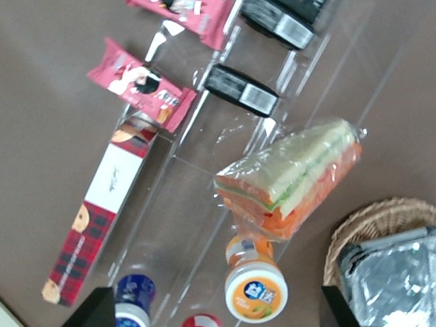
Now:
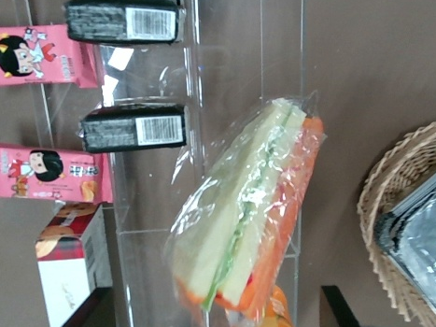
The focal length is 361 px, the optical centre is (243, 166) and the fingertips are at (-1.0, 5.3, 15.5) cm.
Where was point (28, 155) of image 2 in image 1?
[138, 66]
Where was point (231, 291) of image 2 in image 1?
[284, 210]
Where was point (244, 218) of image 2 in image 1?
[304, 174]
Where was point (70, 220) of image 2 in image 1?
[140, 128]
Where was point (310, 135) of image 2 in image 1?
[353, 153]
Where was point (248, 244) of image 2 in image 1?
[301, 190]
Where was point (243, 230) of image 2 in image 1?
[302, 181]
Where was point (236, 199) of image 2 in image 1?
[305, 161]
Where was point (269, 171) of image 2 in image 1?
[325, 158]
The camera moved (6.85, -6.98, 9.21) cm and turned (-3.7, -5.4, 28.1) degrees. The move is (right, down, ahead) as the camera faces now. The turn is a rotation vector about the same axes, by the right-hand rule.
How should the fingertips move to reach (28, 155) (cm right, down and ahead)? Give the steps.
Same point in image 1: (138, 66)
Lens distortion: small
Without the rotation = (138, 66) rotated by (3.7, 5.4, -28.1) degrees = (132, 97)
Shift in x = 132 − 28 = 104 px
Pixels from centre = 132 − 243 = -111 px
Depth = (focal length × move right − pixels from centre × move ahead) / shift = (361 × 6.85 − (-111) × 9.21) / 104 = (2472.85 − (-1022.31)) / 104 = 3495.16 / 104 = 33.6 cm
Right of the camera ≈ -20.2 cm
Down from the camera ≈ -1.1 cm
From the fingertips = (right, down, depth) − fingertips = (-20.2, -1.1, 33.6) − (-1.0, 5.3, 15.5) = (-19.2, -6.4, 18.1) cm
Between the fingers? no
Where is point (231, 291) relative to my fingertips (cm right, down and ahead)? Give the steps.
Same point in image 1: (284, 210)
Lens distortion: small
Without the rotation = (284, 210) rotated by (3.7, 5.4, -28.1) degrees = (328, 155)
Shift in y = 155 − 291 = -136 px
Pixels from centre = 155 − 166 = -11 px
Depth = (focal length × move down − pixels from centre × move ahead) / shift = (361 × (-6.98) − (-11) × 9.21) / (-136) = (-2519.78 − (-101.31)) / (-136) = -2418.47 / (-136) = 17.8 cm
Right of the camera = (x − centre x) × depth / focal length = (231 − 243) × 17.8 / 361 = -0.6 cm
Down from the camera = (y − centre y) × depth / focal length = (291 − 166) × 17.8 / 361 = 6.2 cm
From the fingertips = (right, down, depth) − fingertips = (-0.6, 6.2, 17.8) − (-1.0, 5.3, 15.5) = (0.4, 0.9, 2.3) cm
Between the fingers? no
